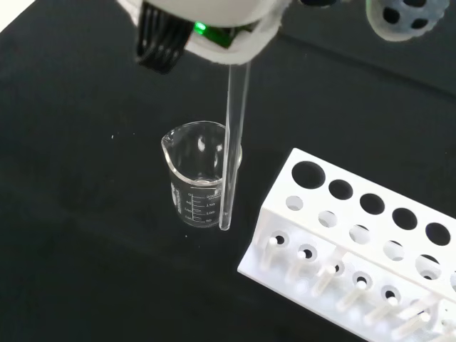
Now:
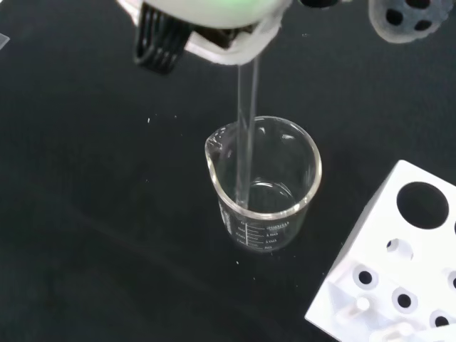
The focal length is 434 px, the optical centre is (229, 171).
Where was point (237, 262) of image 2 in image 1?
[186, 236]
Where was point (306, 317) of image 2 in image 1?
[238, 269]
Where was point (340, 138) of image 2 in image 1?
[258, 146]
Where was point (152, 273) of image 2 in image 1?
[120, 248]
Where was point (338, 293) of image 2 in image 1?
[259, 251]
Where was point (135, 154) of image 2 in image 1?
[101, 162]
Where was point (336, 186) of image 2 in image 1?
[257, 179]
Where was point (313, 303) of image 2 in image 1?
[243, 258]
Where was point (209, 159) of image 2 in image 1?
[165, 152]
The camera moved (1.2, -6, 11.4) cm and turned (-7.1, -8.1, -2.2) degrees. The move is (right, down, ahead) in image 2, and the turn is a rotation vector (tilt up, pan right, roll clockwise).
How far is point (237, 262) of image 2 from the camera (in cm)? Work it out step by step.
Same point in image 1: (186, 236)
Lens distortion: small
With the camera's turn undone = (186, 236) rotated by (7.1, 8.1, 2.2) degrees = (246, 181)
Disparity in y = 181 − 262 = -81 px
Pixels from centre = 181 − 171 = 10 px
Depth = (focal length × move down − pixels from centre × move ahead) ÷ disparity = (434 × (-6) − 10 × 11.4) ÷ (-81) = (-2604 − 114) ÷ (-81) = -2718 ÷ (-81) = 33.6 cm
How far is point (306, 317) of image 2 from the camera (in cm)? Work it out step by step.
Same point in image 1: (238, 269)
Lens distortion: small
With the camera's turn undone = (238, 269) rotated by (7.1, 8.1, 2.2) degrees = (296, 216)
Disparity in y = 216 − 317 = -101 px
Pixels from centre = 216 − 171 = 45 px
Depth = (focal length × move down − pixels from centre × move ahead) ÷ disparity = (434 × (-6) − 45 × 11.4) ÷ (-101) = (-2604 − 513) ÷ (-101) = -3117 ÷ (-101) = 30.9 cm
